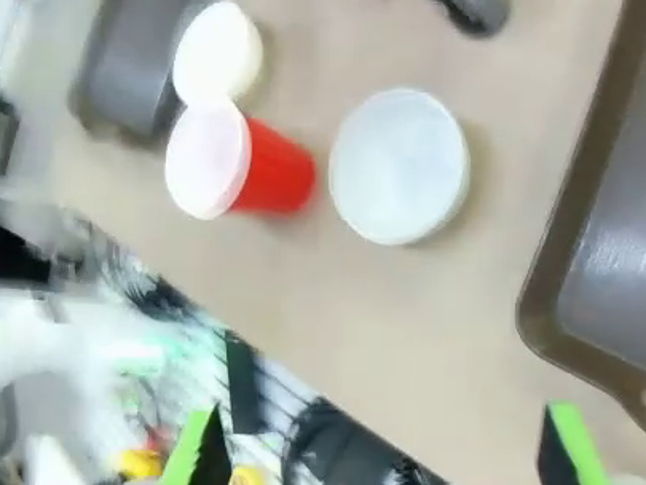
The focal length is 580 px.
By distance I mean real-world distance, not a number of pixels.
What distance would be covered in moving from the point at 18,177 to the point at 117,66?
2787 millimetres

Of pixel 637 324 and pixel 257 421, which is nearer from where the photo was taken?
pixel 637 324

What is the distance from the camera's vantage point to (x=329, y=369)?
50.1cm

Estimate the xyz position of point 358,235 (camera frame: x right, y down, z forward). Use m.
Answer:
(0.030, -0.006, 0.493)

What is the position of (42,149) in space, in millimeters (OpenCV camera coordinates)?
(-1525, -506, 2861)

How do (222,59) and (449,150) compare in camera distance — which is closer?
(449,150)

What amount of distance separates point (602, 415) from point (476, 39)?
303 millimetres

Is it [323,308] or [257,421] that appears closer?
[323,308]

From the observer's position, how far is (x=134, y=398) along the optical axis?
2.829 ft

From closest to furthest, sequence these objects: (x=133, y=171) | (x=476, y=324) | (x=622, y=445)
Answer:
1. (x=622, y=445)
2. (x=476, y=324)
3. (x=133, y=171)

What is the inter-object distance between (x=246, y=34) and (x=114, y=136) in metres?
0.316

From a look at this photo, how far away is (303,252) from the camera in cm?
53.3

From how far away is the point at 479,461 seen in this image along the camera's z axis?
39.9 centimetres

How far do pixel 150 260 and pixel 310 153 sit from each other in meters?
0.276

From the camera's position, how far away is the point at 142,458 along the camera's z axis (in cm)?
82.4

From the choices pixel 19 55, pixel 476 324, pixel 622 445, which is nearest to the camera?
pixel 622 445

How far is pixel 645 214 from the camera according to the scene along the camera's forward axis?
0.340m

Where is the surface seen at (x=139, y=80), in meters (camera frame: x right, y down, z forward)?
(-0.251, -0.219, 0.741)

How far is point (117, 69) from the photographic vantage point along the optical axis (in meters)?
0.774

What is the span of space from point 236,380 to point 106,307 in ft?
0.888

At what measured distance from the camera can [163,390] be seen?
88.8cm

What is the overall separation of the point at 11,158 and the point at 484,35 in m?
3.516

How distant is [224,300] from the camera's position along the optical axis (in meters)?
0.602
